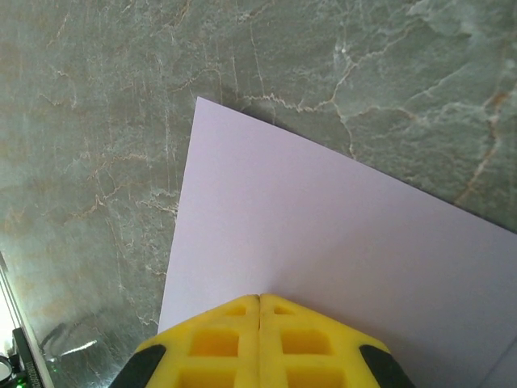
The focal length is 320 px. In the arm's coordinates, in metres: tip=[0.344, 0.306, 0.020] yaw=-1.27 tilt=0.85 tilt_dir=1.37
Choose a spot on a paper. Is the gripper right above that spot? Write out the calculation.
Paper: at (283, 216)
Going straight down, the gripper lands at: (269, 307)
Gap right in the picture ≈ 0.006 m
Gap up in the picture ≈ 0.029 m
Picture right, in the arm's axes = (cos(yaw), sin(yaw)) = (cos(-1.27), sin(-1.27)) = (0.296, -0.955)
Picture up, in the arm's axes = (-sin(yaw), cos(yaw)) = (0.955, 0.296)
Move = gap right * picture right + gap up * picture up = 0.006 * (0.296, -0.955) + 0.029 * (0.955, 0.296) = (0.029, 0.003) m
Goal = tip + move = (0.344, 0.306) + (0.029, 0.003) = (0.373, 0.309) m
Length of the move = sqrt(0.029^2 + 0.003^2) = 0.029 m
Lined up (within 0.02 m)? 0.029 >= 0.02, so no
